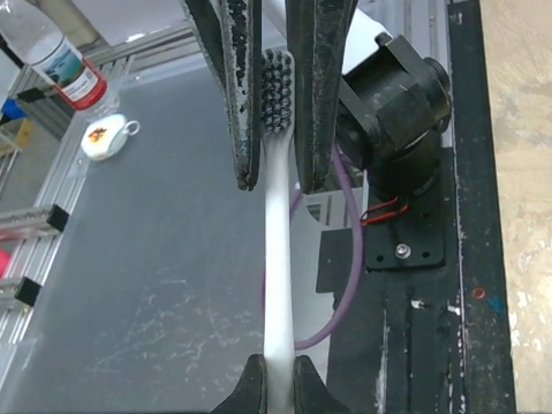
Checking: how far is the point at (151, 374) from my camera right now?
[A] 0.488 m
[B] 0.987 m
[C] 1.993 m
[A] 0.488 m
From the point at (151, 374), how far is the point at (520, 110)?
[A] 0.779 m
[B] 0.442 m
[B] 0.442 m
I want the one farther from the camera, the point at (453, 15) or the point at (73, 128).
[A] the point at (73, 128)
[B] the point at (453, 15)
[A] the point at (73, 128)
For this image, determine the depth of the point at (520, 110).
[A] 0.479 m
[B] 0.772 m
[A] 0.479 m
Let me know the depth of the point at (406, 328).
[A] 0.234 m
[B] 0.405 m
[B] 0.405 m
